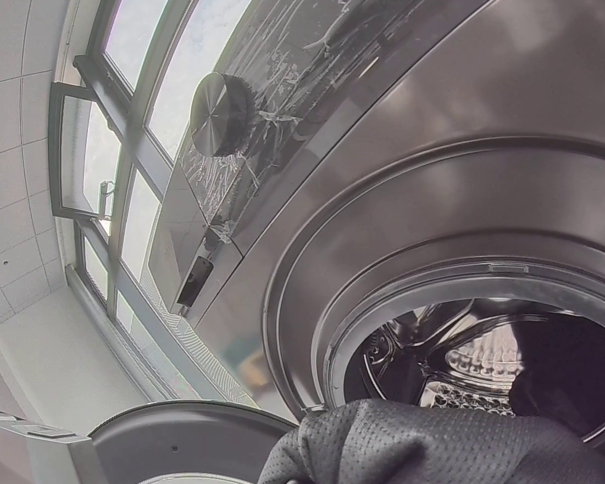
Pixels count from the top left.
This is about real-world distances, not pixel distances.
Straight-line distance, the spot at (201, 294) to the spot at (244, 334): 6.9 cm.
Between the spot at (412, 272) and the spot at (418, 150), the distance is 7.5 cm.
The camera sees the spot at (201, 294) at a depth of 32.2 cm.
The depth of the spot at (244, 334) is 30.3 cm.
From the lens, the spot at (412, 272) is about 17.1 cm away.
Comparing the spot at (418, 150) and the spot at (146, 341), the more distant object is the spot at (146, 341).
From where the picture was taken, the spot at (468, 108) is about 11.9 cm away.
